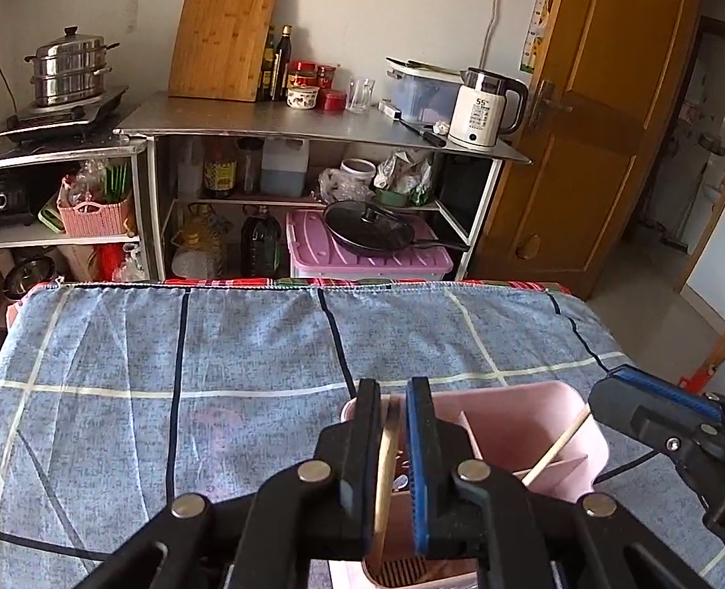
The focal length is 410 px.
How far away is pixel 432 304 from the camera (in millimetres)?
502

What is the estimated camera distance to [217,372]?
0.366 meters

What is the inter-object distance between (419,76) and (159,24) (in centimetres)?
90.7

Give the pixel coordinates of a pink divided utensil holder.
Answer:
(565, 417)

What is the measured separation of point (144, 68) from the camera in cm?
110.6

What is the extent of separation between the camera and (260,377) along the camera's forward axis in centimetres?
37.1

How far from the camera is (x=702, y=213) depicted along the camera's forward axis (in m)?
2.801

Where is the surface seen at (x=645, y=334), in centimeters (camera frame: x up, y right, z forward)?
(-22.7, 151.1, 181.0)

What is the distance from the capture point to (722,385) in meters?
0.734

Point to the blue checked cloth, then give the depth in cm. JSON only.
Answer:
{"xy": [197, 360], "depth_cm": 37.2}

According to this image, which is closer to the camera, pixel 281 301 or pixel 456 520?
pixel 456 520

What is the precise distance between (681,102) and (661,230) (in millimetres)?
1183

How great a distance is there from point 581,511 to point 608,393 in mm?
83

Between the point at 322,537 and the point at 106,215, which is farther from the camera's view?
the point at 106,215

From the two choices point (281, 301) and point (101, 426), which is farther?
point (281, 301)

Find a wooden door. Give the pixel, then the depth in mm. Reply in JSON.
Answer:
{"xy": [596, 94], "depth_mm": 1175}

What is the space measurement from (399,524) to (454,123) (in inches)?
45.15

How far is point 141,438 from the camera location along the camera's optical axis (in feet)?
0.963

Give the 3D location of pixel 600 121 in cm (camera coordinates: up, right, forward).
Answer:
(65.1, 88.9, 125.0)

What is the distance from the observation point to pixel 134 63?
1.082 m

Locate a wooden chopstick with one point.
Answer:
[385, 467]
